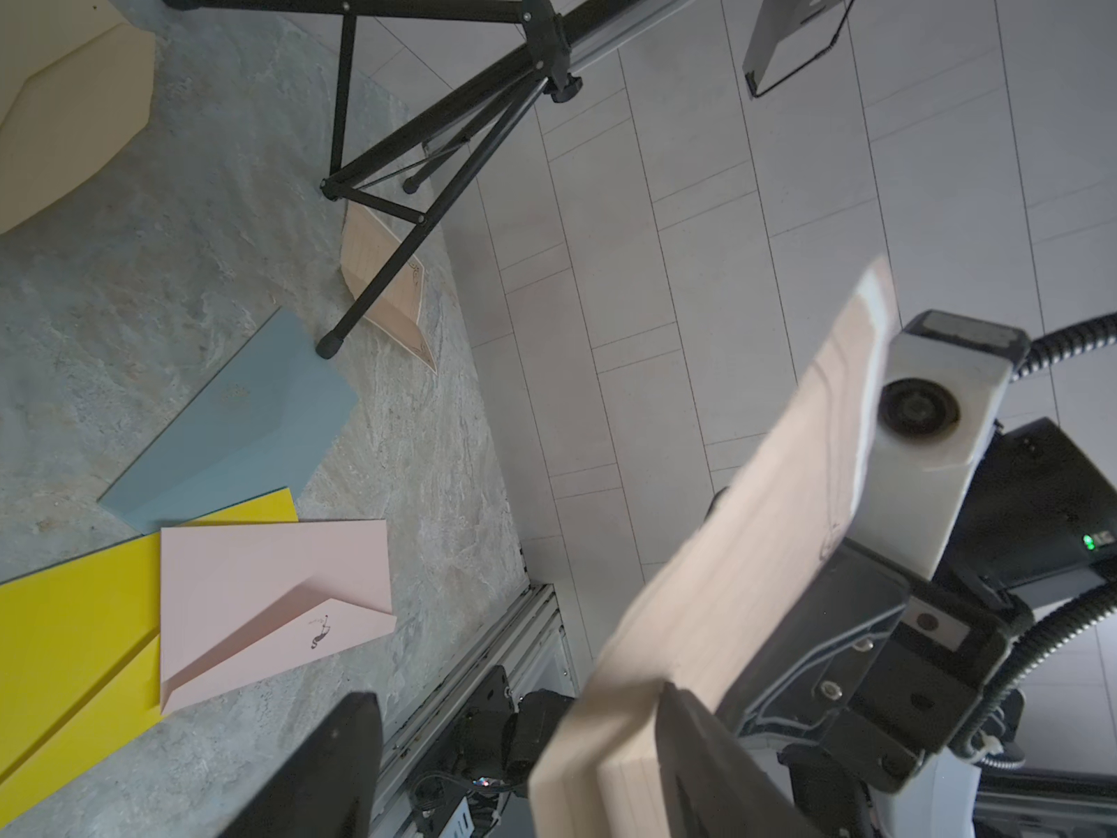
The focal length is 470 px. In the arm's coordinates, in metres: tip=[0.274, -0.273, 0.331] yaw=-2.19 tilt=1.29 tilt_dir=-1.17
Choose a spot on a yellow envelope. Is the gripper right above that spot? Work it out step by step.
Yellow envelope: pixel (31, 661)
Spot straight below the gripper: (522, 705)
Gap right in the picture ≈ 0.017 m (measured parallel to the ground, though from here the point appears left of the landing spot)
Gap up in the picture ≈ 0.021 m
Picture right, in the arm's axes = (cos(yaw), sin(yaw)) = (cos(-2.19), sin(-2.19)) = (-0.580, -0.814)
Picture up, in the arm's axes = (-sin(yaw), cos(yaw)) = (0.814, -0.580)
Move = gap right × picture right + gap up × picture up = 0.017 × (-0.580, -0.814) + 0.021 × (0.814, -0.580) = (0.007, -0.026) m
New position = tip + move = (0.274, -0.273) + (0.007, -0.026) = (0.281, -0.299) m
Length of the move = √(0.007² + (-0.026)²) = 0.027 m
Lined up (within 0.02 m)? 0.027 ≥ 0.02, so no
